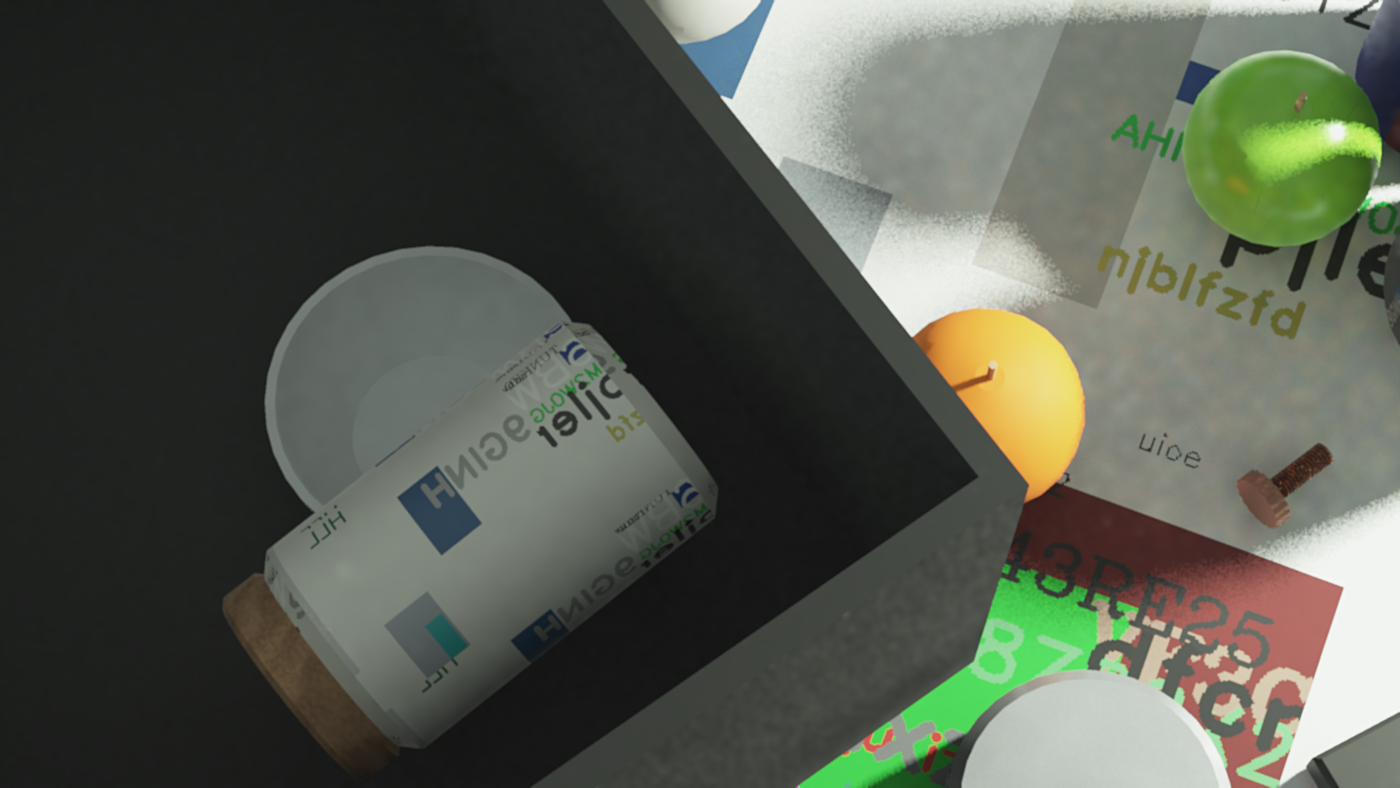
So how far away from us is the bolt at [1281, 485] in this picture? No need to be exact.

~98 cm.

Give me the depth of the jar at [471, 550]. No need to be exact.

~87 cm.

Please tell me the depth of the surface at [751, 721] as seen from the camera. No need to be exact.

~84 cm.

